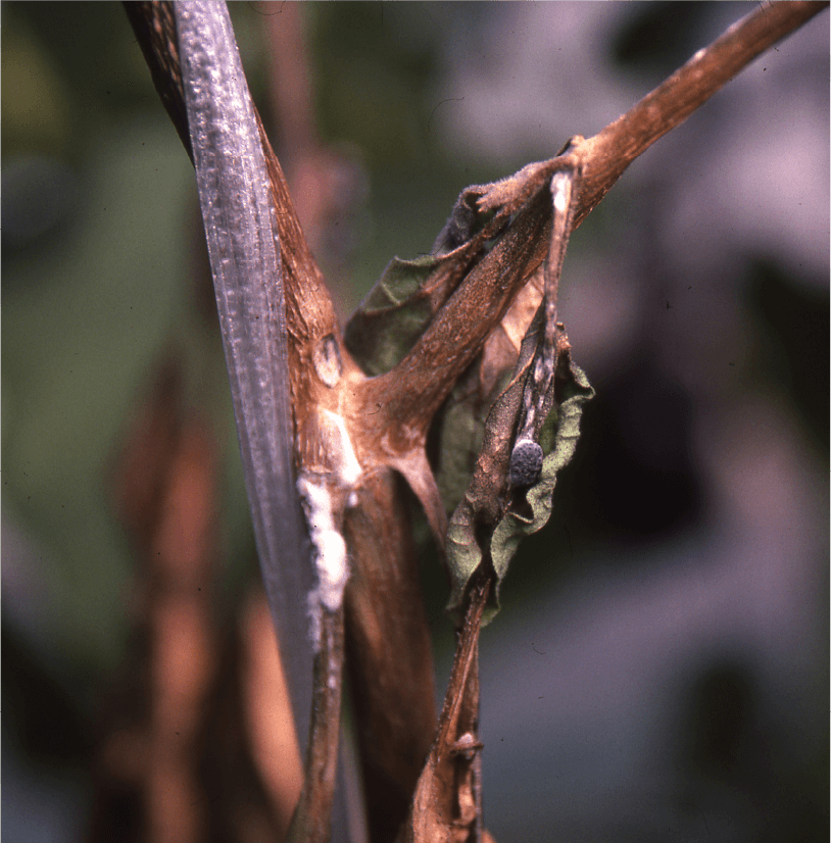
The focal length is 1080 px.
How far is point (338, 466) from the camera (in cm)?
9.5
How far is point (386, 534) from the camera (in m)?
0.097
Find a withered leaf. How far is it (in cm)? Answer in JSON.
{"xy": [489, 480], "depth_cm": 8.9}
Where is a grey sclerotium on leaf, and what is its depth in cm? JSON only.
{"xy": [525, 463], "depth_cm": 8.6}
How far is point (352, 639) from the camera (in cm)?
9.9
